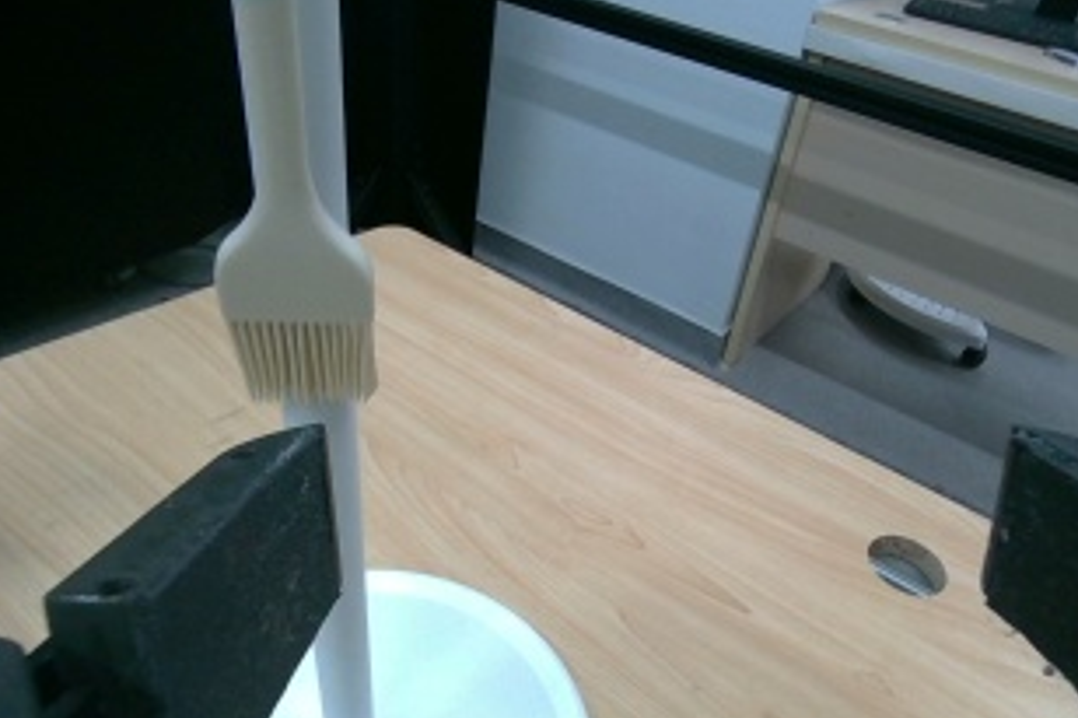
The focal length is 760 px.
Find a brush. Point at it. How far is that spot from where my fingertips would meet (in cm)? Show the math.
Where the fingertips would meet: pixel (657, 453), depth ≈ 11.2 cm
Brush: pixel (292, 260), depth ≈ 16.8 cm
Forward = object depth − fingertip depth = 16.8 − 11.2 = 5.6 cm
Right of the fingertips ≈ -7.6 cm
Down from the fingertips ≈ -3.9 cm
Straight-line distance = √(forward² + right² + down²) = √(5.6² + (-7.6)² + (-3.9)²) = 10.2 cm
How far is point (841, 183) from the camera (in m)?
1.470
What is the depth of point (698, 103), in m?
1.543
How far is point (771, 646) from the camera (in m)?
0.413
